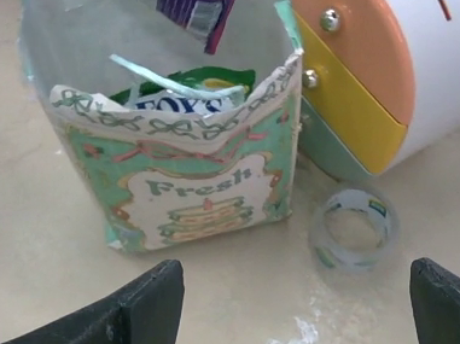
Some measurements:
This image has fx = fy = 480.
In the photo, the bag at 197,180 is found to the left of the gripper.
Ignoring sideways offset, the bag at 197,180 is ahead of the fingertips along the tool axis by 17 centimetres.
